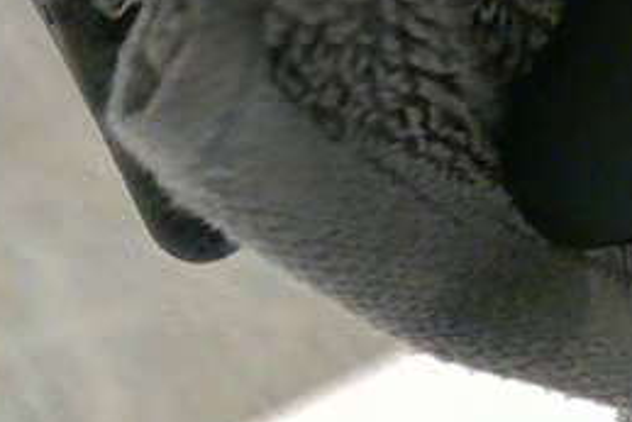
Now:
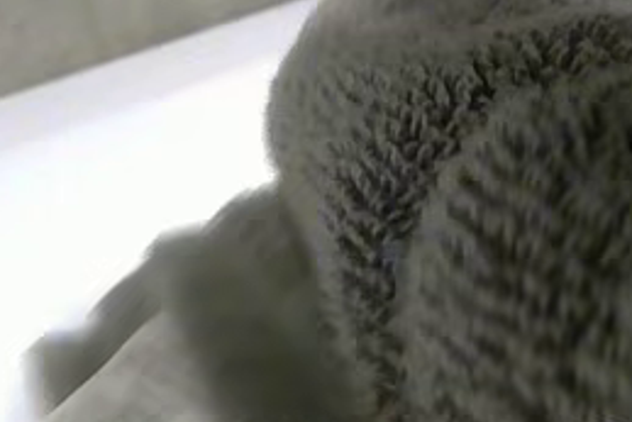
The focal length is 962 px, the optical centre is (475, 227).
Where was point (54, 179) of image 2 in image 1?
[538, 414]
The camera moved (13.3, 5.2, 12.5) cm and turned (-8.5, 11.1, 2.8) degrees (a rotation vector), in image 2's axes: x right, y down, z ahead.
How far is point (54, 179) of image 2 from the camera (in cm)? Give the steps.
Match in image 1: (538, 414)
Lens distortion: small
With the camera's turn undone = (538, 414) rotated by (8.5, -11.1, -2.8) degrees = (357, 271)
Shift in x = 357 - 54 = 303 px
Pixels from centre = 357 - 475 = -118 px
Depth = (focal length * move right - pixels from centre * move ahead) / shift = (962 * 13.3 - (-118) * 12.5) / 303 = (12794.6 - (-1475)) / 303 = 14269.6 / 303 = 47.1 cm
